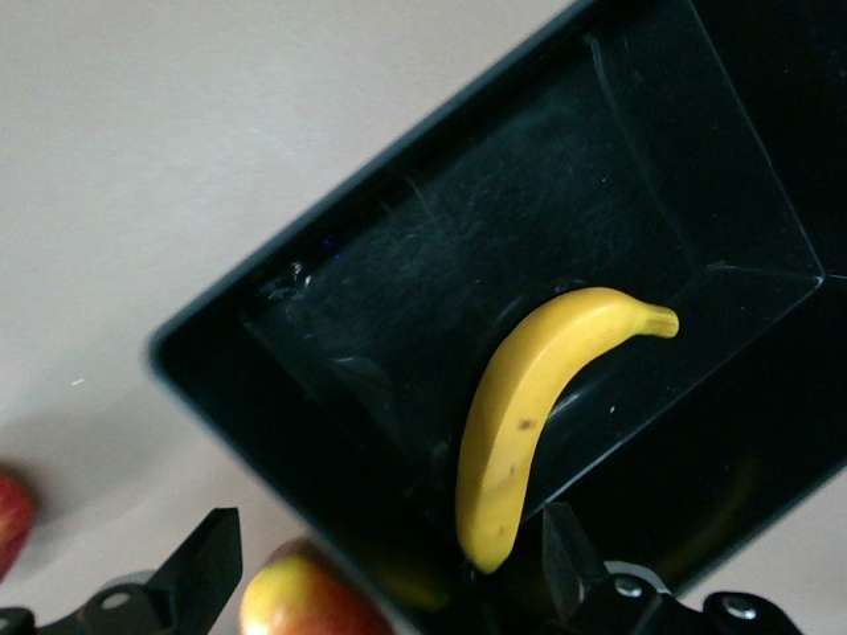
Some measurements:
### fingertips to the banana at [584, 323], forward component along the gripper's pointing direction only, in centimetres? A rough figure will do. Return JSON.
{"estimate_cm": 11}

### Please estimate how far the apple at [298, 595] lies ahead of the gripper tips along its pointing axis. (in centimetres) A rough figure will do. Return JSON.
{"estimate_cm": 10}

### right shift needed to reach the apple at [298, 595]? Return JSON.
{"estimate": false}

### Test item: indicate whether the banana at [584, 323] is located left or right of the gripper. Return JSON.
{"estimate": "right"}

